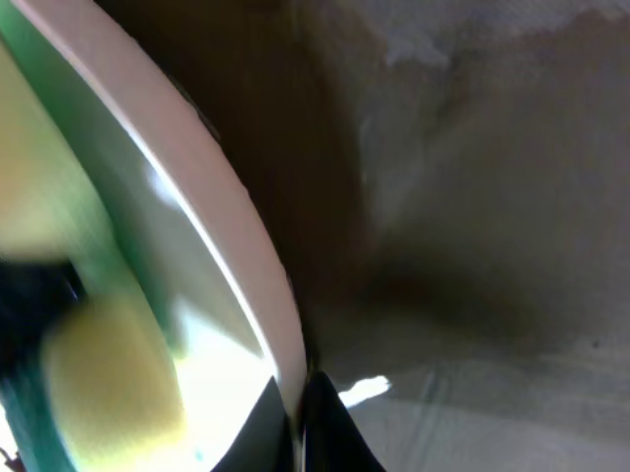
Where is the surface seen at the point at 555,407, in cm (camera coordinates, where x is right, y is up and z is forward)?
(4.2, -3.0, 7.5)

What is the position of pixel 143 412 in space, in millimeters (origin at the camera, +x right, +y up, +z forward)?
(-43, -44, 105)

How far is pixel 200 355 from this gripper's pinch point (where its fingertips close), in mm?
28

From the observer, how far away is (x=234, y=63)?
0.232 ft

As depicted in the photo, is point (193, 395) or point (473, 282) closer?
point (473, 282)

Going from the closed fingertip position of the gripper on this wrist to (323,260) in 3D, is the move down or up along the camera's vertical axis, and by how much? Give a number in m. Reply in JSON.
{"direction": "up", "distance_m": 0.030}

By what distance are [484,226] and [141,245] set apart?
2.95 inches

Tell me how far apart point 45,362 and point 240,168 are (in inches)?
2.46

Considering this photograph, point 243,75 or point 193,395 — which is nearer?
point 243,75

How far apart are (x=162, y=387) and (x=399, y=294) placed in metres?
0.068

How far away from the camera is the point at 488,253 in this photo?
6.6 cm

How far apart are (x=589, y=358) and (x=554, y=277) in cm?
1.6

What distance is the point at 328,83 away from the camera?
6.5 centimetres

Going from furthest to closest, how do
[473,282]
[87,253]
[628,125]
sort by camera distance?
[87,253], [473,282], [628,125]

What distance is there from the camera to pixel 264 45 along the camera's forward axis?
0.218ft

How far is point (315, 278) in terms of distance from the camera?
3.40 inches

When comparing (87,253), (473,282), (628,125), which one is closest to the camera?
(628,125)

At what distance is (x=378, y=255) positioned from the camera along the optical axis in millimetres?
76

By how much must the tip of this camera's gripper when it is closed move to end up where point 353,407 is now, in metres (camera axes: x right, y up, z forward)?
(0.013, -0.006, 0.007)

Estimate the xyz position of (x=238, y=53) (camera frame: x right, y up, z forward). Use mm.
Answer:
(-13, 30, 69)

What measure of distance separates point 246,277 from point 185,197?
17mm

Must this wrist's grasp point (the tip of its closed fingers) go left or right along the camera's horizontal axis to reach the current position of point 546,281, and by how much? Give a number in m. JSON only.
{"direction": "right", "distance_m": 0.038}

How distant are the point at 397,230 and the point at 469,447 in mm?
51

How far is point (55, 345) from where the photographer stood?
9.3 centimetres

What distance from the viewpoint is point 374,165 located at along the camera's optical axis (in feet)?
0.222

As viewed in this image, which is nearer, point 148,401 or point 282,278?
point 282,278

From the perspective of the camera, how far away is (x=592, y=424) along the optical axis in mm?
73
